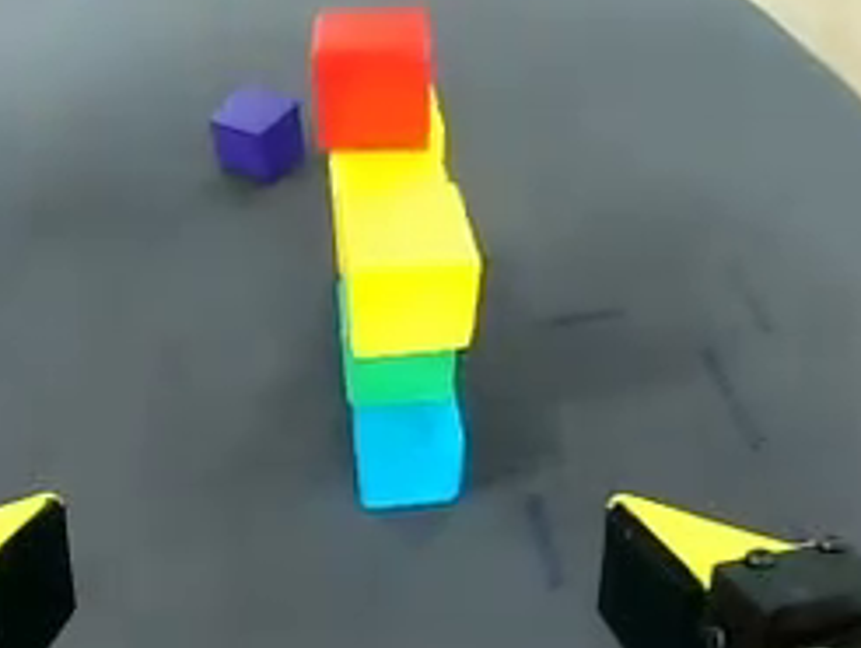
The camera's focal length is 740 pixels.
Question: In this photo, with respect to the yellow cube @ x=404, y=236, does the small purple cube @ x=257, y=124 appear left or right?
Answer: left

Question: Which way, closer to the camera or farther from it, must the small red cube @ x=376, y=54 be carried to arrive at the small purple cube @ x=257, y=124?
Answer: farther

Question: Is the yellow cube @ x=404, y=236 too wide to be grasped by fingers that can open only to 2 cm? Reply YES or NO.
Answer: YES

